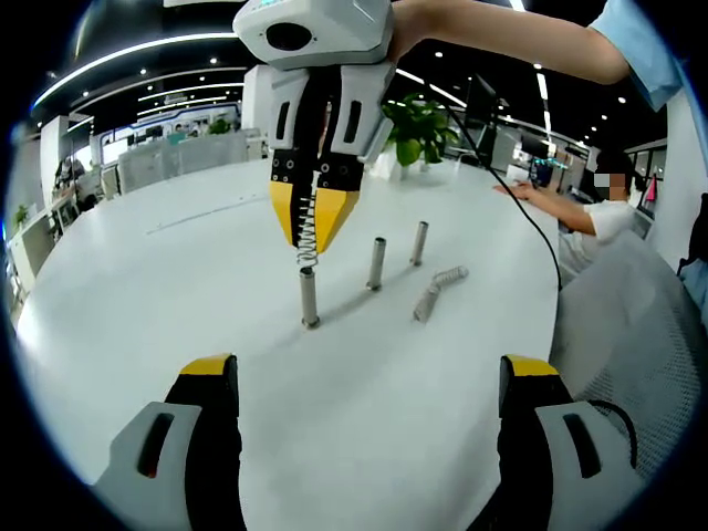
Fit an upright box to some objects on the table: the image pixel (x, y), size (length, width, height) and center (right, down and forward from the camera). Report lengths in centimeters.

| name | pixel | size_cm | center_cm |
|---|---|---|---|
| metal post | [310, 319] | [1.2, 0.8, 5.7] | [-3.5, 3.0, 18.4] |

